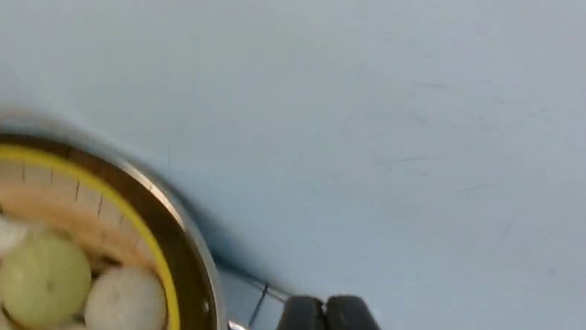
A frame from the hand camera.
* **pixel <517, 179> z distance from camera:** 0.298 m
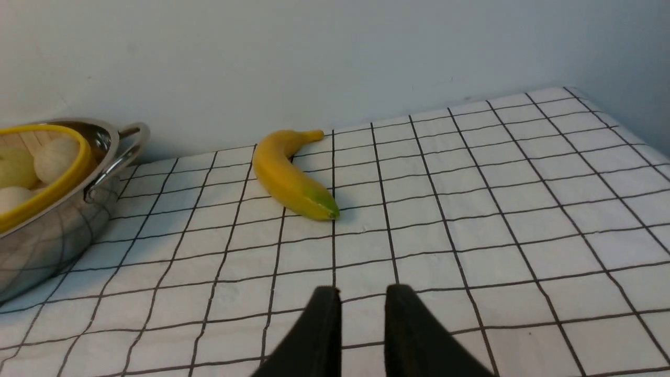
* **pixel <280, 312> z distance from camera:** 0.340 m
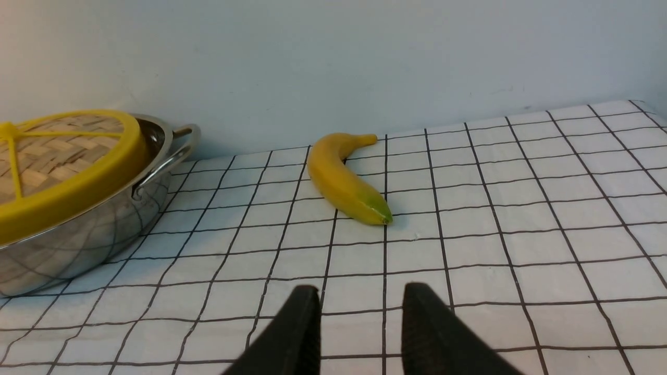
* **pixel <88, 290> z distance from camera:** 0.409 m
